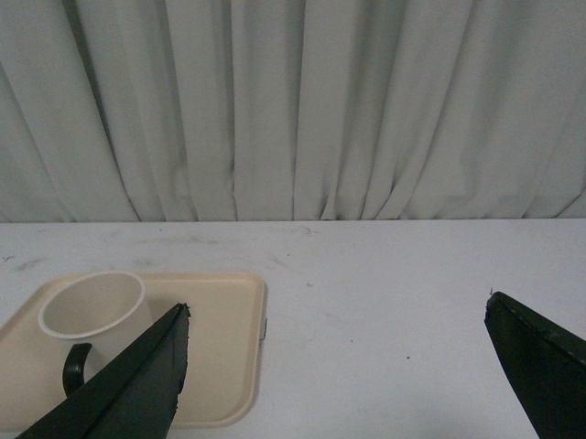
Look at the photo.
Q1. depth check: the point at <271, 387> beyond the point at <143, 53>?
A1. No.

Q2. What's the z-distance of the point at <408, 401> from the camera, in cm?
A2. 35.6 cm.

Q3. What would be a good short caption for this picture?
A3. Mug on a cutting board by a curtain

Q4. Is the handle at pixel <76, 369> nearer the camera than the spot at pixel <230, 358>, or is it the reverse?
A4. The handle.

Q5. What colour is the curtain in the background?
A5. The curtain is a pale grey.

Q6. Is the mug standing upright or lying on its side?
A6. Standing upright

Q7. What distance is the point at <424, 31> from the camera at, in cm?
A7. 45.4 cm.

